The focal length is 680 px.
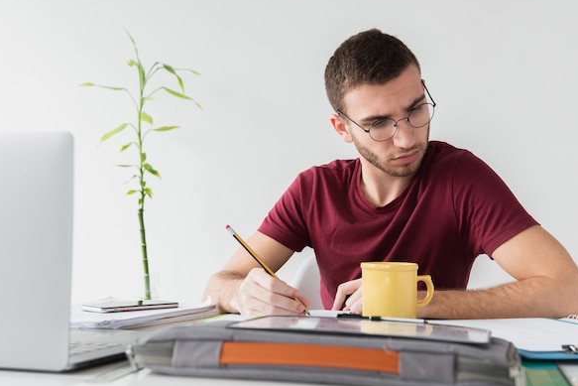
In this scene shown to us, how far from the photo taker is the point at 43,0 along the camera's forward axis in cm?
344

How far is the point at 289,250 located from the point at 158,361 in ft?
4.14

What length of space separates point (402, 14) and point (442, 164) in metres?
1.29

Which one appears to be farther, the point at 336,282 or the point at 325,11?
the point at 325,11

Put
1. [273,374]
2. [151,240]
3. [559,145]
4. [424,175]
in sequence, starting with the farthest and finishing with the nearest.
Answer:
[151,240] > [559,145] > [424,175] > [273,374]

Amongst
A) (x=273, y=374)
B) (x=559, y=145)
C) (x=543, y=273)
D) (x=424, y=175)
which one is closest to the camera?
(x=273, y=374)

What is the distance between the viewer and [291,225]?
2.02m

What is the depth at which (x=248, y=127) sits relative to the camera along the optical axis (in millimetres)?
3147

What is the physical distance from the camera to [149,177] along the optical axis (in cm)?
327

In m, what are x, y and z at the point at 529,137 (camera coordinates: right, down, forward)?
(1.00, -0.23, 2.80)

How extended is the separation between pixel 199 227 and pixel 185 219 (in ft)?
0.26

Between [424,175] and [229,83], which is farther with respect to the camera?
[229,83]

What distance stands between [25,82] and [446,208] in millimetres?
2511

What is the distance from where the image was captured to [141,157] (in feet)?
9.33

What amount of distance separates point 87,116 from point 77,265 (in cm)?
75

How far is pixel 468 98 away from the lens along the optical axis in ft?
9.38

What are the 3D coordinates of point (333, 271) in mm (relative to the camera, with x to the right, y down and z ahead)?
(128, 225, 1945)

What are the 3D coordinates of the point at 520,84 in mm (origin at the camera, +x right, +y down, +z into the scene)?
(962, -450, 2811)

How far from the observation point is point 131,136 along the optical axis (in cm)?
332

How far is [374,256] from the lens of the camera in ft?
6.16

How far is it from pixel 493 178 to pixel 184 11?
196cm

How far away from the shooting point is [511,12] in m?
2.82

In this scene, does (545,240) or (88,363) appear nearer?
(88,363)
